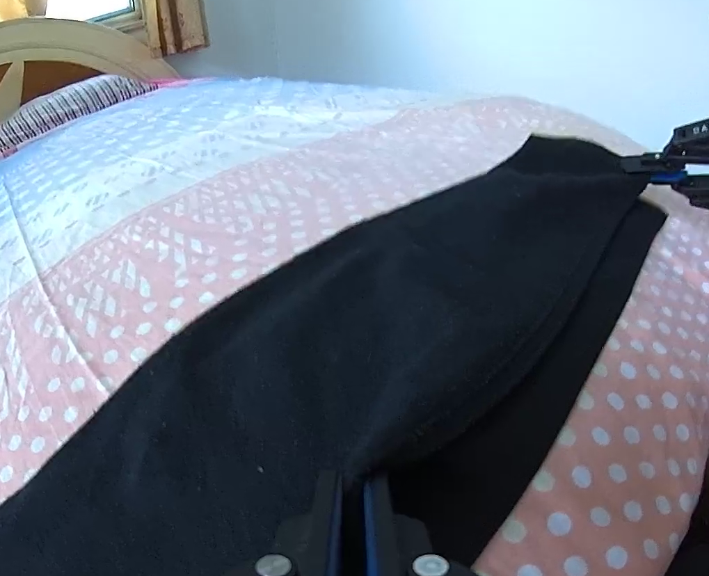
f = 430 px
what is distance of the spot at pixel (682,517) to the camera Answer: Measured from the camera, the spot at pixel (682,517) is 12.1 cm away.
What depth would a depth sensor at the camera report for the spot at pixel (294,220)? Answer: By my estimate, the spot at pixel (294,220) is 29.6 cm from the camera.
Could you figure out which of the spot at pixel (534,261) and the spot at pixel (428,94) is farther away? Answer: Of the spot at pixel (534,261) and the spot at pixel (428,94), the more remote from the camera is the spot at pixel (428,94).
